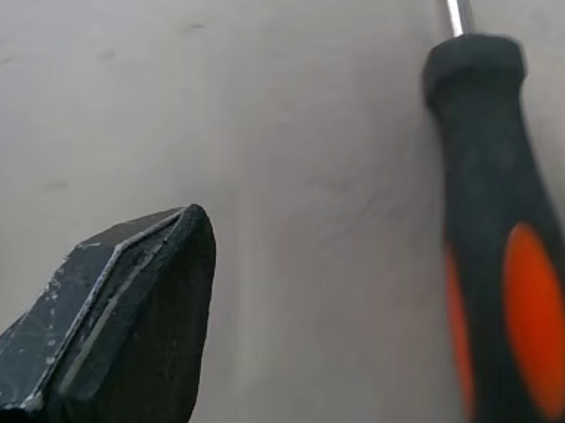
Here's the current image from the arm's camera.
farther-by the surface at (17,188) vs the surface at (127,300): 5.9 centimeters
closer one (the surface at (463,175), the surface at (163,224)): the surface at (163,224)
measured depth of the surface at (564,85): 12.9 centimeters
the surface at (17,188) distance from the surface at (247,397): 6.4 centimeters
